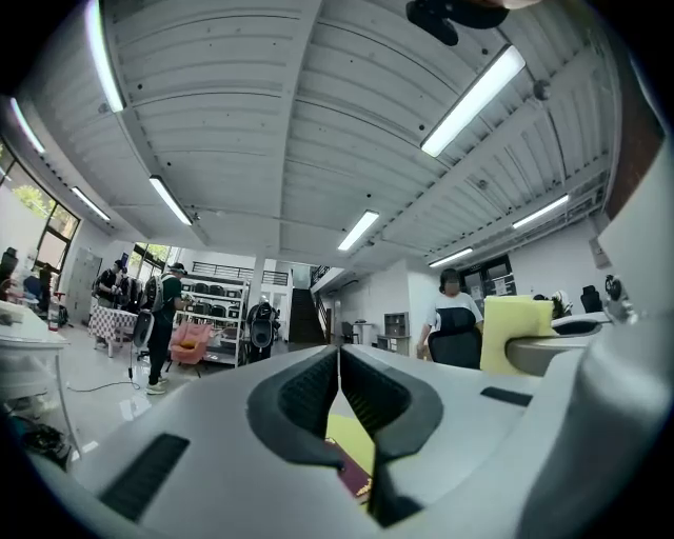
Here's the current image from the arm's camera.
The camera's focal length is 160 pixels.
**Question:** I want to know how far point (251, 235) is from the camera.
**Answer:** 325 centimetres

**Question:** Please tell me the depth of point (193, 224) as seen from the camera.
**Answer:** 251 centimetres

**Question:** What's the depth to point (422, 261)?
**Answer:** 428 centimetres

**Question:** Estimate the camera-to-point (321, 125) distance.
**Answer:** 125 centimetres

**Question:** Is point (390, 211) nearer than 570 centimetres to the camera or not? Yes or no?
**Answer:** yes

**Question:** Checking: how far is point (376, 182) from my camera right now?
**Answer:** 196 centimetres

